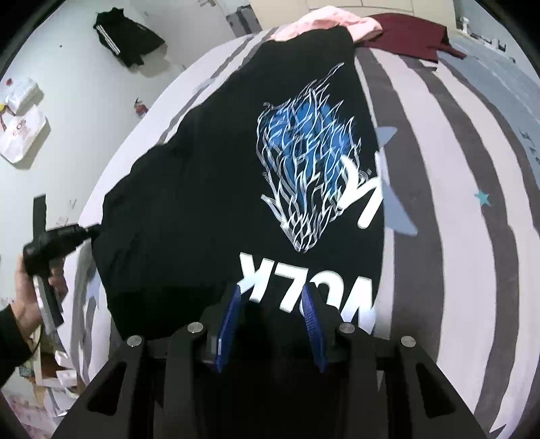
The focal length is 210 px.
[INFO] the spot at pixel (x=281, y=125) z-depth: 213 millimetres
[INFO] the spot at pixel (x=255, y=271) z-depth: 163 millimetres
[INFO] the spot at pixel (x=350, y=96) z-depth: 212 millimetres
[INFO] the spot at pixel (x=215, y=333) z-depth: 77 millimetres
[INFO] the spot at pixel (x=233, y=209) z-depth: 194 millimetres
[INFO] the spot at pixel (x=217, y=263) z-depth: 178 millimetres
